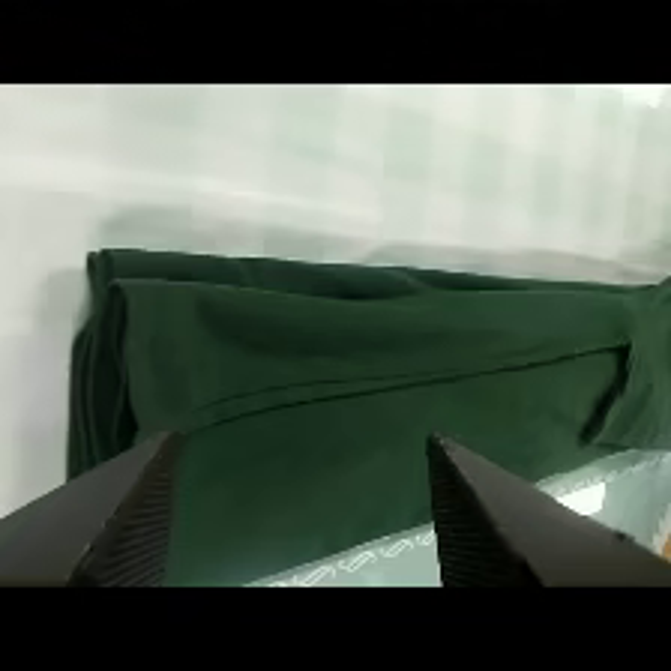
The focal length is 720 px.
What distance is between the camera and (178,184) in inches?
11.64

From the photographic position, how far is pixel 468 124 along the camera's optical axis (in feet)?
1.40

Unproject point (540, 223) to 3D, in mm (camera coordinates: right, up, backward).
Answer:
(157, 86, -497)

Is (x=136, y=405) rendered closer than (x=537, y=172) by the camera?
Yes

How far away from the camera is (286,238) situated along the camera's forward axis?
1.115 ft

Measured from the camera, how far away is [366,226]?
1.236 ft

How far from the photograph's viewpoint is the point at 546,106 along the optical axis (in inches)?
19.01

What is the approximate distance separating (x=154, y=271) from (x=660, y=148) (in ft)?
1.67

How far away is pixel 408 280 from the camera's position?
39.7 centimetres

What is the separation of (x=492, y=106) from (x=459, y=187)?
0.06 metres

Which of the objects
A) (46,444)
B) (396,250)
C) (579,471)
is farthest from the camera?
(579,471)

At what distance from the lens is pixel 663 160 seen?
0.63 meters

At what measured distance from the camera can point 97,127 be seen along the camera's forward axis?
0.27 metres

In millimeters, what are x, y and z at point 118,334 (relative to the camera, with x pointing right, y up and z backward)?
(-75, 5, -279)

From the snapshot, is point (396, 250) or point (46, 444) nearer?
point (46, 444)

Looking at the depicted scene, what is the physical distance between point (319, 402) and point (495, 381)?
0.15m

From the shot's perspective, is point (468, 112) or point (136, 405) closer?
point (136, 405)

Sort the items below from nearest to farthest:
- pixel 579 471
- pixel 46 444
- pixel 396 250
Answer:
pixel 46 444 → pixel 396 250 → pixel 579 471

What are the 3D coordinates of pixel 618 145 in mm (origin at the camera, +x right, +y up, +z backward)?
(240, 159, -564)

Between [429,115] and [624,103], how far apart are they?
247mm

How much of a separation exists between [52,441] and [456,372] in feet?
0.80

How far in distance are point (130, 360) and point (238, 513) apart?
9.7cm

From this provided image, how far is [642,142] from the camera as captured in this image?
59.2 centimetres
